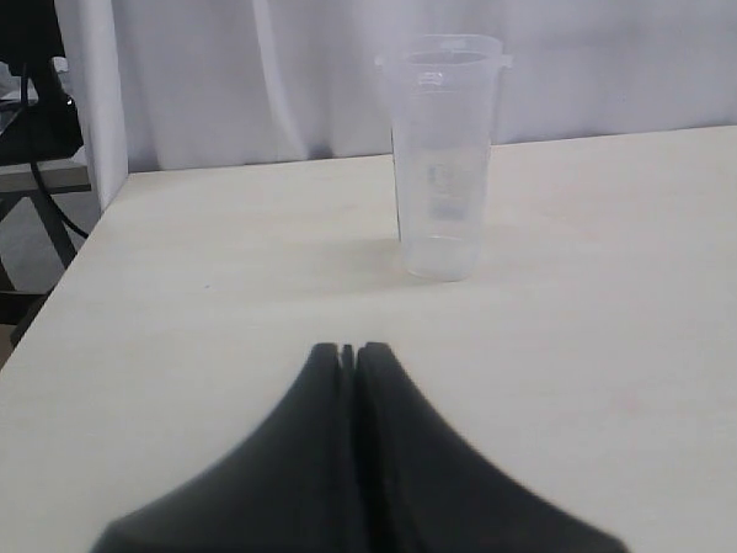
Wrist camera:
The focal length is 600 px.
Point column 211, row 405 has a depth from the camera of 38 centimeters.
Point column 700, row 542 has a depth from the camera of 29 centimeters.
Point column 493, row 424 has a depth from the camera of 35 centimeters.
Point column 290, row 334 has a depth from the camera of 43 centimeters.
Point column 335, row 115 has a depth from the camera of 65 centimeters.
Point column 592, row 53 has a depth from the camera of 63 centimeters.
